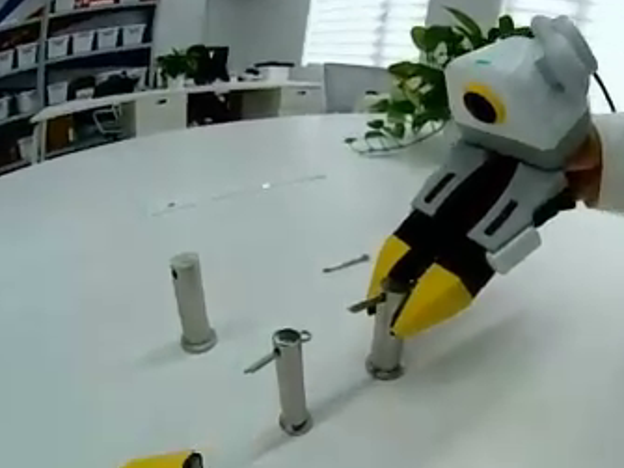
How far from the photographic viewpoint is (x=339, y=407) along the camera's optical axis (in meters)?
0.216

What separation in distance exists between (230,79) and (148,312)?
366.4 cm

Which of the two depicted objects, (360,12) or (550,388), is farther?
(360,12)

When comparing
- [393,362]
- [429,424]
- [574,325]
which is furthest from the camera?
[574,325]

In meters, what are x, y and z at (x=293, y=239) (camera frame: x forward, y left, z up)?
(0.422, 0.020, -0.006)

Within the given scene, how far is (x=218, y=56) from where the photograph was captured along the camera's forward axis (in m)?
3.491

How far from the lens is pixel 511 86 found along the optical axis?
0.168 m

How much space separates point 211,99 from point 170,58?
30.41 inches

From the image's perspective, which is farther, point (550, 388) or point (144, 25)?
point (144, 25)

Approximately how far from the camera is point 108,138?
3883 mm

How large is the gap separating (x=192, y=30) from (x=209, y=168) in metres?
5.058

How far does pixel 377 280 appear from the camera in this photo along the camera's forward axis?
23.8cm

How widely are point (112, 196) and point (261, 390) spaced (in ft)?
1.509

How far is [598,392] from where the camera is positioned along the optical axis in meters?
0.208

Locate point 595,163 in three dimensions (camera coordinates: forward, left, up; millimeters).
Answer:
(200, -174, 52)

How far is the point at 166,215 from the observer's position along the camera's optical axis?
481 millimetres

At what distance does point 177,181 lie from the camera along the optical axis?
607mm

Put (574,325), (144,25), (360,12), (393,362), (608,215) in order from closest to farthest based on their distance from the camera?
(393,362) → (574,325) → (608,215) → (360,12) → (144,25)

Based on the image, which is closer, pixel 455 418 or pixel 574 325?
pixel 455 418

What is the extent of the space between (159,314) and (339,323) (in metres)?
0.147

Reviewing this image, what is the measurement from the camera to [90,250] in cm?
39.8

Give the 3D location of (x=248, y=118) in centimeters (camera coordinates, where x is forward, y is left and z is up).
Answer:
(360.9, 63.8, 108.7)

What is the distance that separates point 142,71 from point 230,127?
434.3 centimetres
